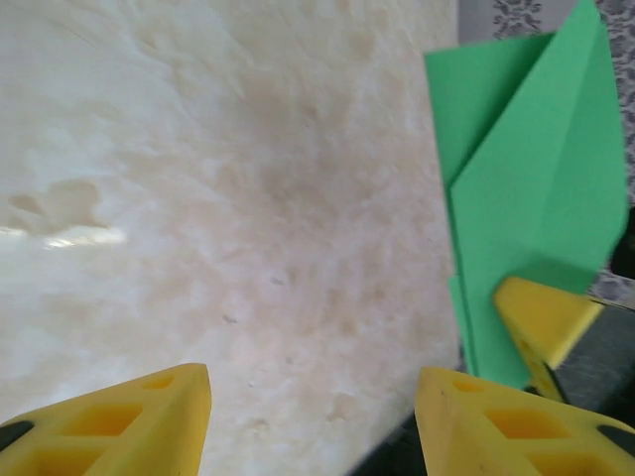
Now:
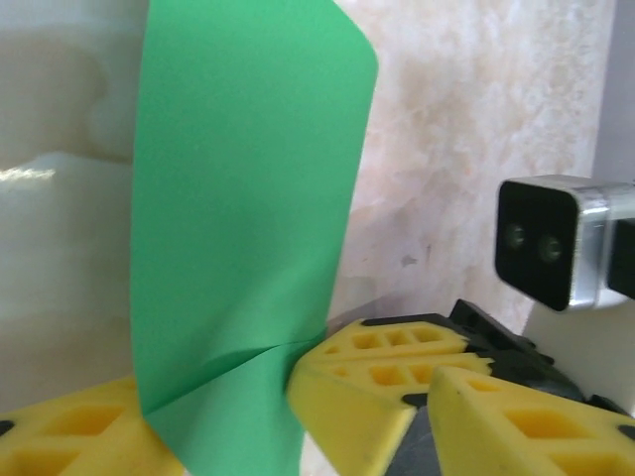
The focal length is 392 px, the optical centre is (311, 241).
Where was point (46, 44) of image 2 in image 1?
[77, 183]
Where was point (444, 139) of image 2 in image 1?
[298, 208]
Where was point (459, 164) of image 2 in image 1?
[314, 222]
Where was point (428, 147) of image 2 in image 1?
[285, 213]
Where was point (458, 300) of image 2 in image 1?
moved
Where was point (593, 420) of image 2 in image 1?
on the gripper
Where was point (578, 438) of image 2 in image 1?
on the gripper
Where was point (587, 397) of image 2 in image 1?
on the gripper
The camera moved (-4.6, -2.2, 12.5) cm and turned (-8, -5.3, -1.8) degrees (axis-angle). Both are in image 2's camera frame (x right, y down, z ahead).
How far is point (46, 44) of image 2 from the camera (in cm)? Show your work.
Match in image 1: (77, 183)
Lens distortion: small
With the camera's turn undone = (77, 183) rotated by (8, 5.3, 1.8) degrees = (120, 123)
Shift in y = 123 − 44 = 79 px
Pixels from centre = 123 − 241 = -118 px
Depth = (focal length × move down − pixels from centre × move ahead) ÷ shift = (392 × (-2.2) − (-118) × 12.5) ÷ 79 = (-862.4 − (-1475)) ÷ 79 = 612.6 ÷ 79 = 7.8 cm
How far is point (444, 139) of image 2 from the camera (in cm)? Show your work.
Match in image 1: (298, 208)
Lens distortion: small
With the camera's turn undone = (298, 208) rotated by (8, 5.3, 1.8) degrees = (336, 152)
Shift in x = 336 − 444 = -108 px
Pixels from centre = 336 − 311 = 25 px
Depth = (focal length × move right − pixels from centre × move ahead) ÷ shift = (392 × (-4.6) − 25 × 12.5) ÷ (-108) = (-1803.2 − 312.5) ÷ (-108) = -2115.7 ÷ (-108) = 19.6 cm
